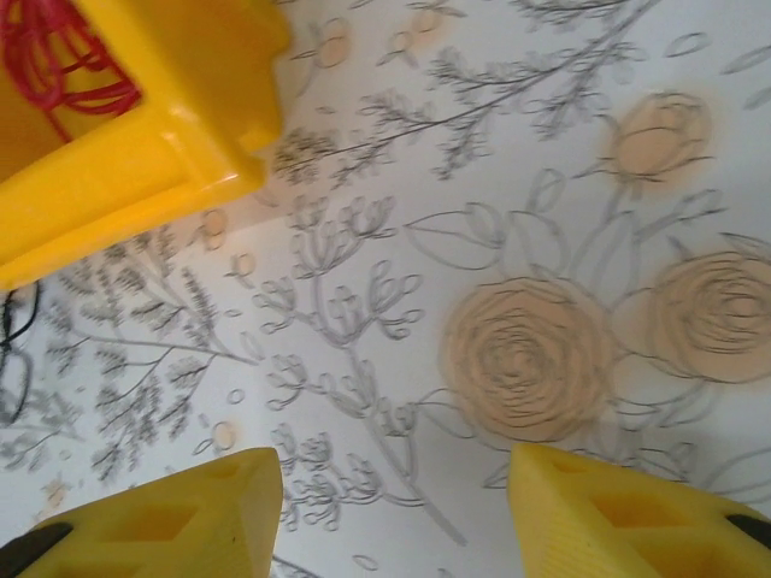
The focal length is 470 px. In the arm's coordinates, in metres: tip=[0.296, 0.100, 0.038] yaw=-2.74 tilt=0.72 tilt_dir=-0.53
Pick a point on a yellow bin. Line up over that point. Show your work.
Yellow bin: pixel (164, 161)
Spot straight below the gripper: (442, 442)
Gap right in the picture ≈ -0.053 m
Gap up in the picture ≈ 0.069 m
Picture right, in the arm's axes = (cos(yaw), sin(yaw)) = (cos(-2.74), sin(-2.74)) = (-0.920, -0.391)
Picture up, in the arm's axes = (-sin(yaw), cos(yaw)) = (0.391, -0.920)
Move = gap right × picture right + gap up × picture up = -0.053 × (-0.920, -0.391) + 0.069 × (0.391, -0.920) = (0.076, -0.043) m
New position = tip + move = (0.296, 0.100) + (0.076, -0.043) = (0.372, 0.057) m
Length of the move = √(0.076² + (-0.043)²) = 0.087 m
Lined up already (within 0.02 m)? 0.087 ≥ 0.02, so no
